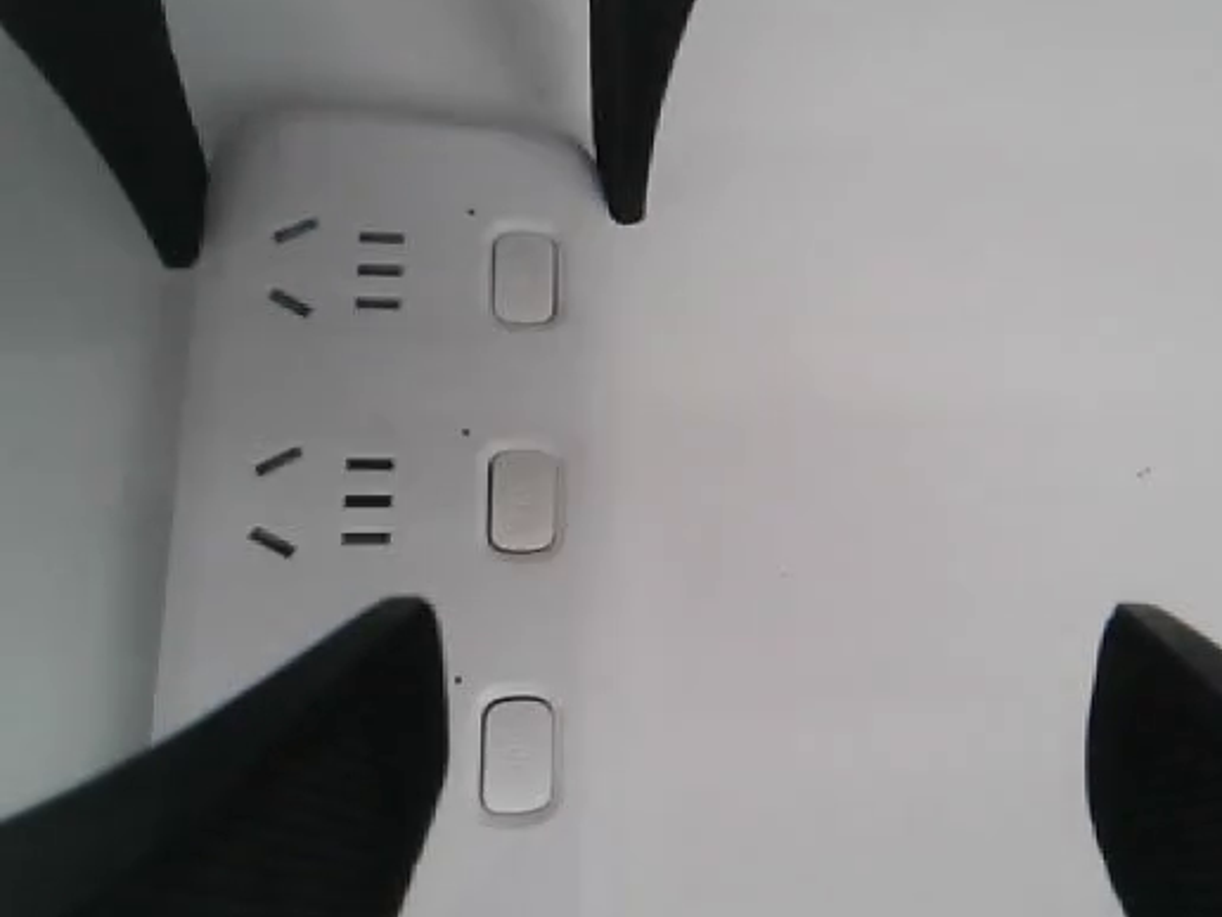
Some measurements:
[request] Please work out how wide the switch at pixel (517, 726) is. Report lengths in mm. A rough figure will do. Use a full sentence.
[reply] The breadth of the switch at pixel (517, 726) is about 12 millimetres.
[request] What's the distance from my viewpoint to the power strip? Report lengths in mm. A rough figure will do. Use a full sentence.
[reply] From where the picture was taken, the power strip is about 204 millimetres away.
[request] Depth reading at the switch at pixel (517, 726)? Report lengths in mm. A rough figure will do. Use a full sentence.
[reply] From where the picture was taken, the switch at pixel (517, 726) is about 196 millimetres away.
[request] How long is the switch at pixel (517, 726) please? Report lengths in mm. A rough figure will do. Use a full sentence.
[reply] Based on the photo, the length of the switch at pixel (517, 726) is estimated at 19 millimetres.
